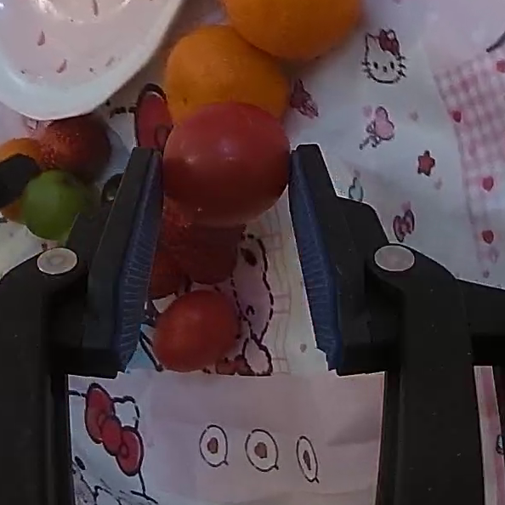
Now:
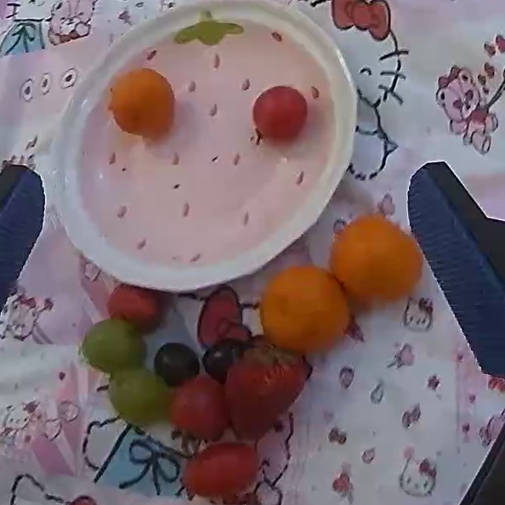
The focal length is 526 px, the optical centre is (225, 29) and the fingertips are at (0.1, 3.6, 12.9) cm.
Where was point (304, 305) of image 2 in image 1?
[199, 83]
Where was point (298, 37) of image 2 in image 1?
out of view
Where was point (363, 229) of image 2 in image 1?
out of view
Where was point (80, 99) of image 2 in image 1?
out of view
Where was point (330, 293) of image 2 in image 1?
[235, 56]
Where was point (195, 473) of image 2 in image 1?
[161, 339]
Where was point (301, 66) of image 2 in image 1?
out of view
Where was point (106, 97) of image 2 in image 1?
out of view
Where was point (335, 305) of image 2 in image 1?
[249, 71]
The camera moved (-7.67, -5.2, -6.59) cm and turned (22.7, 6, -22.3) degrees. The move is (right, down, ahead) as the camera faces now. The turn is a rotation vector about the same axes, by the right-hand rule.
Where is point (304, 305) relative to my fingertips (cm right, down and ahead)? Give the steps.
Match in image 1: (199, 83)
Lens distortion: large, but it has little effect on this depth
Corrected for the turn = (199, 83) rotated by (-22.7, -6, 22.3) degrees = (72, 283)
Parallax in x = 72 - 304 = -232 px
Pixels from centre = 72 - 225 = -153 px
Depth = (focal length * move right - pixels from centre * move ahead) / parallax = (526 * (-7.67) - (-153) * (-6.59)) / (-232) = (-4034.42 - 1008.27) / (-232) = -5042.69 / (-232) = 21.7 cm
Right of the camera: about 3.6 cm
Down from the camera: about 12.8 cm
Offset = (right, down, depth) - fingertips = (3.6, 12.8, 21.7) - (0.1, 3.6, 12.9) = (3.5, 9.2, 8.8) cm
Between the fingers? no
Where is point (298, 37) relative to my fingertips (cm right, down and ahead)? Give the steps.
Match in image 1: out of view, so can't triangulate
Depth: about 33.0 cm
Right of the camera = (x - centre x) * depth / focal length = (298 - 225) * 33.0 / 526 = 4.6 cm
Down from the camera = (y - centre y) * depth / focal length = (37 - 29) * 33.0 / 526 = 0.5 cm
Offset = (right, down, depth) - fingertips = (4.6, 0.5, 33.0) - (0.1, 3.6, 12.9) = (4.5, -3.1, 20.1) cm
Between the fingers? no
